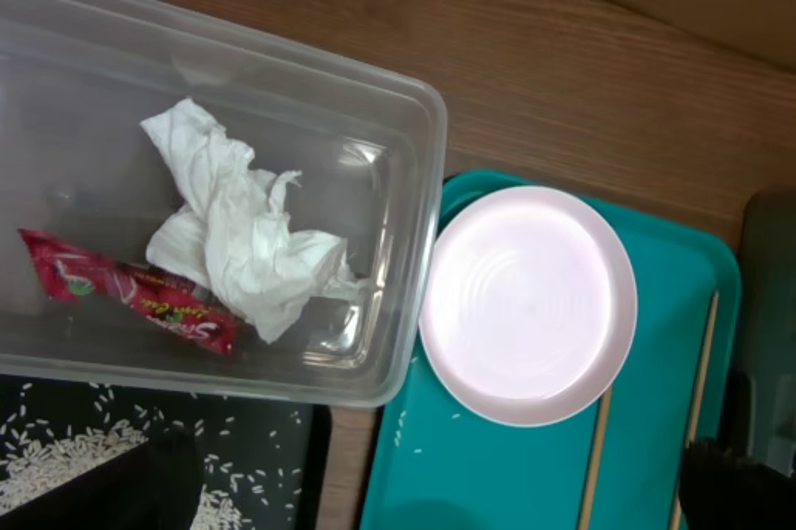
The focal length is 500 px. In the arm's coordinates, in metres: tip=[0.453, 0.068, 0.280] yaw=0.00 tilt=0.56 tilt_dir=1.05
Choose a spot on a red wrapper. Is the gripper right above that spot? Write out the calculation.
Red wrapper: pixel (79, 272)
Where the gripper would land: (328, 334)
Offset right in the picture ≈ -0.149 m
Offset up in the picture ≈ 0.042 m
Picture right, in the arm's axes = (cos(yaw), sin(yaw)) = (cos(0.00), sin(0.00)) = (1.000, 0.000)
Picture up, in the arm's axes = (-sin(yaw), cos(yaw)) = (0.000, 1.000)
Move = offset right × picture right + offset up × picture up = -0.149 × (1.000, 0.000) + 0.042 × (0.000, 1.000) = (-0.149, 0.042) m
Target = tip + move = (0.453, 0.068) + (-0.149, 0.042) = (0.304, 0.110) m
Distance to move = √((-0.149)² + 0.042²) = 0.155 m
Lined up (within 0.02 m)? 0.155 ≥ 0.02, so no
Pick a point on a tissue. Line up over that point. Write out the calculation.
Tissue: pixel (223, 241)
Where the gripper would land: (328, 334)
Offset right in the picture ≈ -0.066 m
Offset up in the picture ≈ 0.061 m
Picture right, in the arm's axes = (cos(yaw), sin(yaw)) = (cos(0.00), sin(0.00)) = (1.000, 0.000)
Picture up, in the arm's axes = (-sin(yaw), cos(yaw)) = (0.000, 1.000)
Move = offset right × picture right + offset up × picture up = -0.066 × (1.000, 0.000) + 0.061 × (0.000, 1.000) = (-0.066, 0.061) m
Target = tip + move = (0.453, 0.068) + (-0.066, 0.061) = (0.387, 0.129) m
Distance to move = √((-0.066)² + 0.061²) = 0.090 m
Lined up before the move (within 0.02 m)? 0.090 ≥ 0.02, so no
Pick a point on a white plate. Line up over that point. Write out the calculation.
White plate: pixel (529, 309)
Where the gripper would land: (328, 334)
Offset right in the picture ≈ 0.159 m
Offset up in the picture ≈ 0.018 m
Picture right, in the arm's axes = (cos(yaw), sin(yaw)) = (cos(0.00), sin(0.00)) = (1.000, 0.000)
Picture up, in the arm's axes = (-sin(yaw), cos(yaw)) = (0.000, 1.000)
Move = offset right × picture right + offset up × picture up = 0.159 × (1.000, 0.000) + 0.018 × (0.000, 1.000) = (0.159, 0.018) m
Target = tip + move = (0.453, 0.068) + (0.159, 0.018) = (0.612, 0.086) m
Distance to move = √(0.159² + 0.018²) = 0.160 m
Lined up before the move (within 0.02 m)? 0.160 ≥ 0.02, so no
